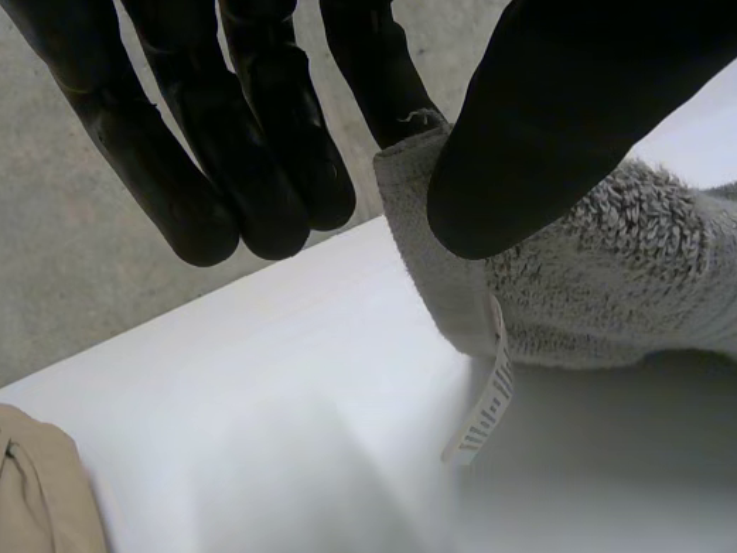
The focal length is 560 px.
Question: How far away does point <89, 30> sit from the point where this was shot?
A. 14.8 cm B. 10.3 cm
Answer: B

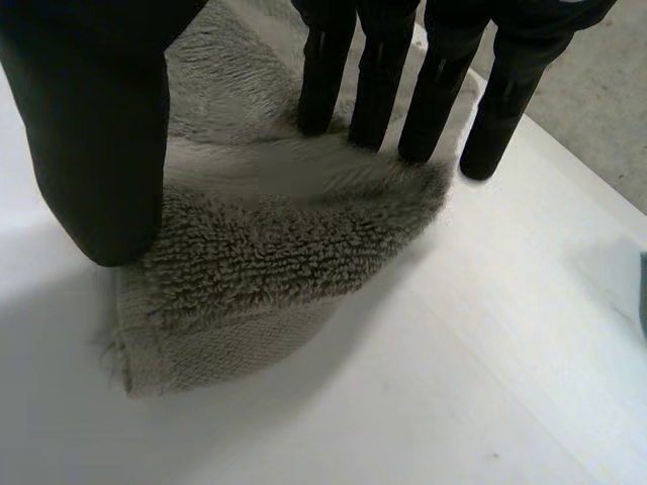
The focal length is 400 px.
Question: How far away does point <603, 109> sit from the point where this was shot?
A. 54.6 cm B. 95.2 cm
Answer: A

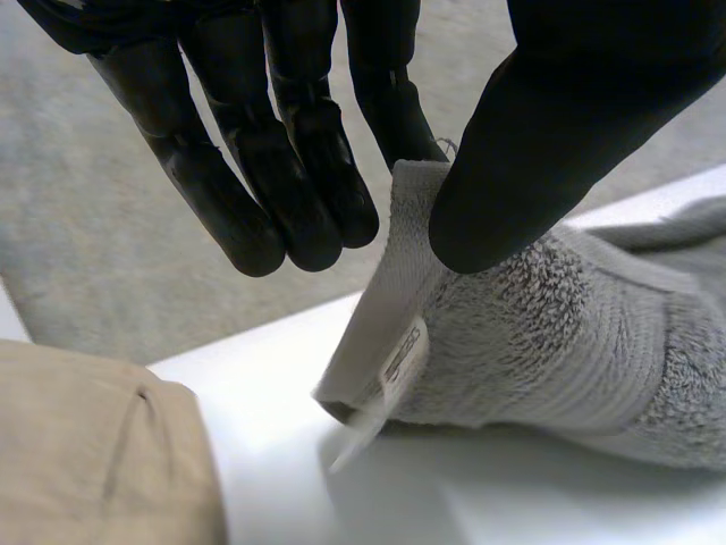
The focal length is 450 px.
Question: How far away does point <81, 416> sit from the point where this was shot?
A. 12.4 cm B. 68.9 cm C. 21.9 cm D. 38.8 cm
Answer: C

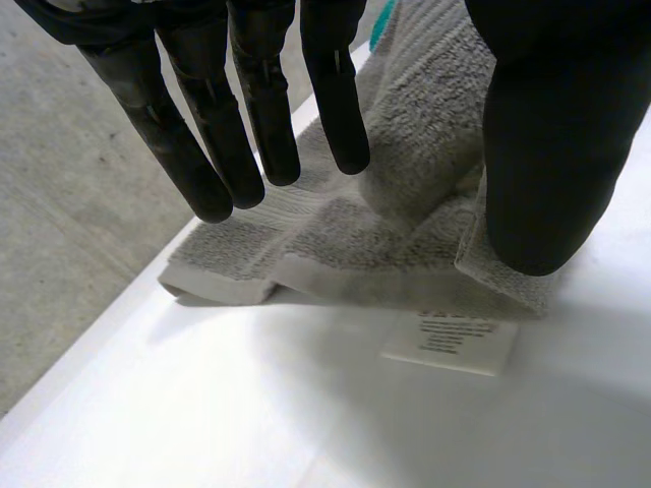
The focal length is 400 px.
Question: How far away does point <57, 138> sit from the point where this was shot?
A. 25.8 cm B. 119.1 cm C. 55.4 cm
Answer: C

